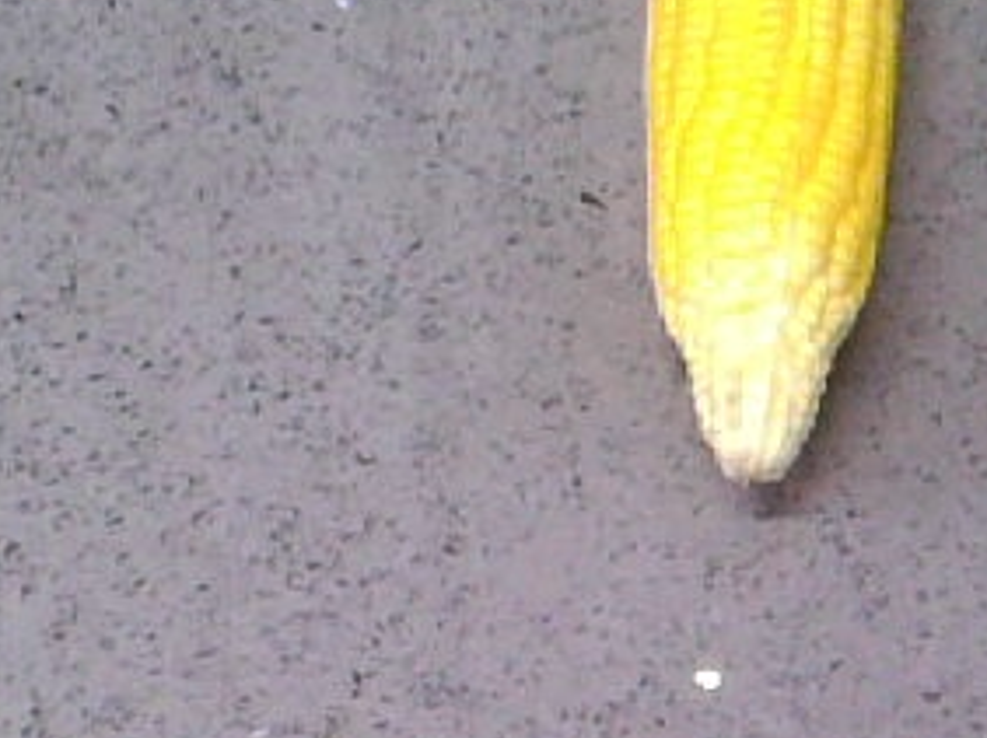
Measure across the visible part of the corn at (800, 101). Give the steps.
Real span ≈ 4.5 cm
Edges: (649, 101), (894, 101)
Apparent span = 894 − 649 = 245 px
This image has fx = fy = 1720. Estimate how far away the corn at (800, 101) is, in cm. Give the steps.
Distance from the camera = focal length × real span ÷ apparent span = 1720 × 4.5 ÷ 245 = 31.6 cm
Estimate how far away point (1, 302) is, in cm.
33.9
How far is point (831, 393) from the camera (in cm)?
32.6
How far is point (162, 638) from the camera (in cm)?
29.8
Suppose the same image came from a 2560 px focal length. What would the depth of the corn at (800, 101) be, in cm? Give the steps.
Distance from the camera = focal length × real span ÷ apparent span = 2560 × 4.5 ÷ 245 = 47.0 cm
